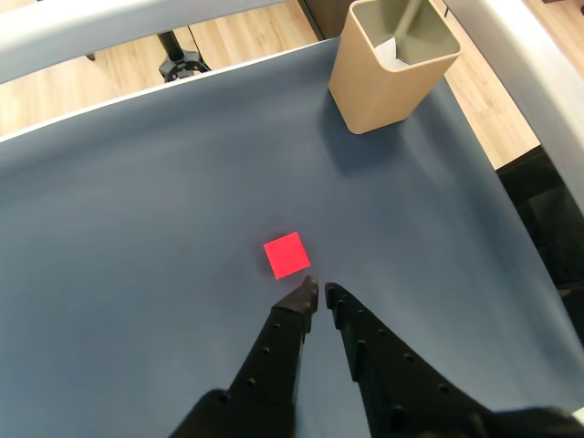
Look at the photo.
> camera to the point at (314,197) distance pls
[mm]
Depth: 221 mm.
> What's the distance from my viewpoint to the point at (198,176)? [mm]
Looks like 218 mm.
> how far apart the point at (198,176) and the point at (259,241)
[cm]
Around 8.7 cm, point to point.
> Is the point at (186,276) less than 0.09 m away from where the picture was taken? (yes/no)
no
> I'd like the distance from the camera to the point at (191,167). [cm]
21.9 cm.
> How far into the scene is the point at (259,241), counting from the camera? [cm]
About 21.1 cm.
